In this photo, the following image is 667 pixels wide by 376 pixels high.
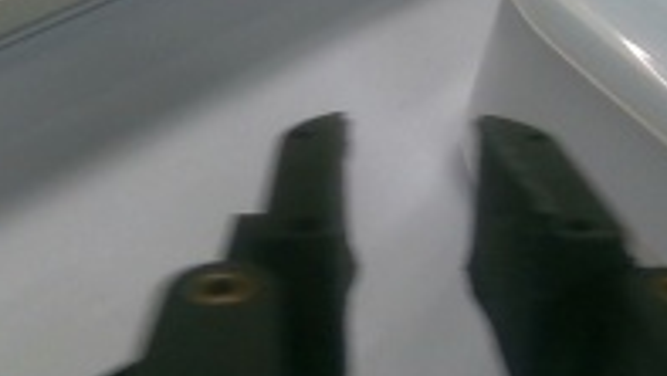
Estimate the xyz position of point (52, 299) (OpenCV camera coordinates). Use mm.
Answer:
(-55, 22, 146)

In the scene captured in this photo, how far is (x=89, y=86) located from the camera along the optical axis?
17.9cm

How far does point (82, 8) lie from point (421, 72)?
89 mm

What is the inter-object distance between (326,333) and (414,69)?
121 mm

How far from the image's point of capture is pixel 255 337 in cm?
7.0

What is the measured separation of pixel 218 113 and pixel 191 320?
0.111 metres

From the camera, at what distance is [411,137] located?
0.590ft

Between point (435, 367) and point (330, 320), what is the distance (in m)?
0.067

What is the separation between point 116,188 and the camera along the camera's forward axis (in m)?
0.163

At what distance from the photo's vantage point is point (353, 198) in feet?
0.549

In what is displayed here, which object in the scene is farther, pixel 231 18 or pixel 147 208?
pixel 231 18

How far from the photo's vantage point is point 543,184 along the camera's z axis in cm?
9.2

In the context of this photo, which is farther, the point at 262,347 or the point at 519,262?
the point at 519,262

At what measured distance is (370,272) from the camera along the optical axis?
157 mm

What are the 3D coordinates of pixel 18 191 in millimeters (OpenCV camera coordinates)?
(-68, 1, 160)

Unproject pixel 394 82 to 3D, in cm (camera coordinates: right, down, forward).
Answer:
(1.6, -2.7, 19.0)

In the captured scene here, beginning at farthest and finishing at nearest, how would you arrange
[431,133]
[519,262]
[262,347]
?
[431,133]
[519,262]
[262,347]

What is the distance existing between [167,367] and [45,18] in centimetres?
14.2

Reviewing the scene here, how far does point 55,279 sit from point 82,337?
1.4 centimetres

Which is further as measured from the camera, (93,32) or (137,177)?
(93,32)

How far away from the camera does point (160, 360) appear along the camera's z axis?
0.067 m

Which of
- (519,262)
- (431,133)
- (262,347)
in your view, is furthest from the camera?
(431,133)

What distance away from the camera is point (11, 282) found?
0.147 m
